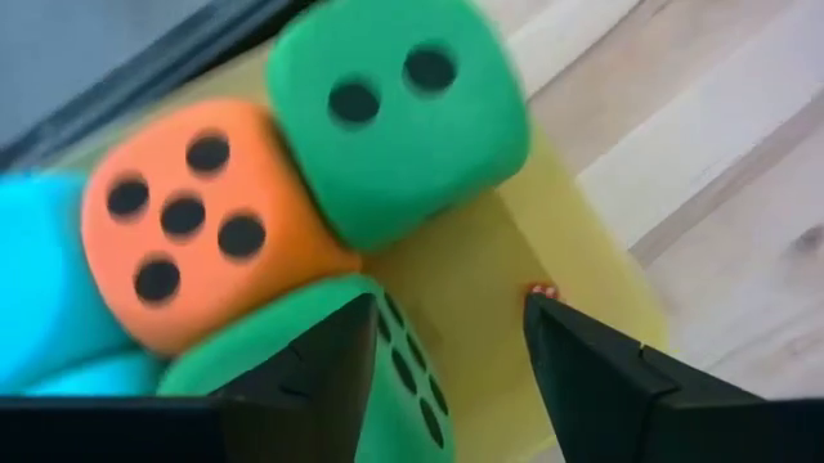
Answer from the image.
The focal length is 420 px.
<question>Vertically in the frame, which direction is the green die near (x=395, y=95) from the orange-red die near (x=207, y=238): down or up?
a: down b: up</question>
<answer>b</answer>
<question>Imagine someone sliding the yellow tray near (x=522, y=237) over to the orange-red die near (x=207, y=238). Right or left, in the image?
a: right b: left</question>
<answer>b</answer>
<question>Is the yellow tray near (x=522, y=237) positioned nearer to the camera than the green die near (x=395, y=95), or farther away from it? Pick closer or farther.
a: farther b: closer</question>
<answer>a</answer>
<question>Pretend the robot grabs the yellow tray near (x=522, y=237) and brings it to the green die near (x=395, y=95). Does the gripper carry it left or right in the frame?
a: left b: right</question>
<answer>a</answer>
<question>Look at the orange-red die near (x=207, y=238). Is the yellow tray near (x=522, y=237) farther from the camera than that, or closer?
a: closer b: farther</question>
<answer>b</answer>
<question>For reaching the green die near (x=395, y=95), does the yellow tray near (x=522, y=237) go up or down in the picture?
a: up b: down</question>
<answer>a</answer>
